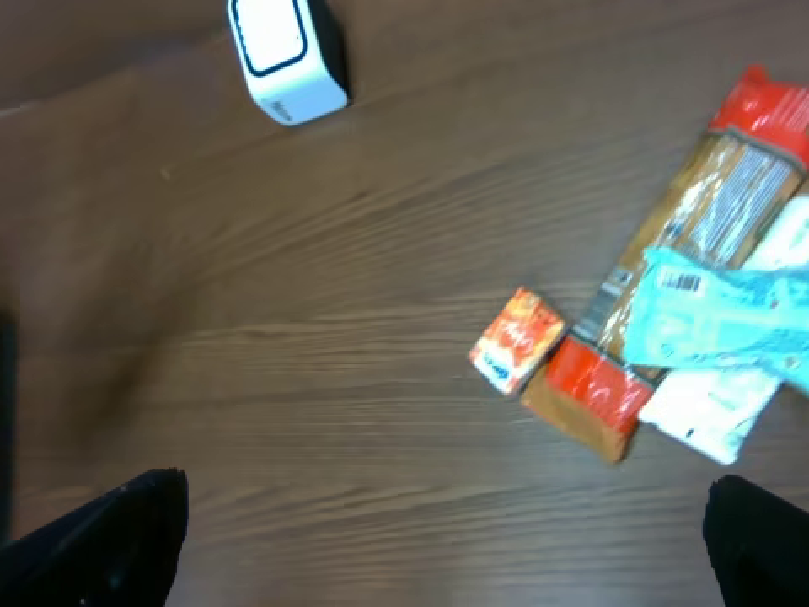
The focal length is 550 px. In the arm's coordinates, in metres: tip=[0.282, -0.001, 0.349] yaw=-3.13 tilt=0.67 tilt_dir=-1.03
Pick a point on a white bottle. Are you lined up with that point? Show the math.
White bottle: at (705, 407)
Going straight down, the gripper lands at: (616, 408)
Offset right in the image ≈ 0.058 m
Offset up in the image ≈ 0.001 m
Image right, in the arm's axes = (cos(yaw), sin(yaw)) = (cos(-3.13), sin(-3.13)) = (-1.000, -0.012)
Image up, in the arm's axes = (-sin(yaw), cos(yaw)) = (0.012, -1.000)
Move = offset right × image right + offset up × image up = 0.058 × (-1.000, -0.012) + 0.001 × (0.012, -1.000) = (-0.058, -0.002) m
Goal = tip + move = (0.282, -0.001) + (-0.058, -0.002) = (0.224, -0.003) m
Length of the move = √((-0.058)² + (-0.002)²) = 0.058 m
Lined up (within 0.02 m)? 0.058 ≥ 0.02, so no
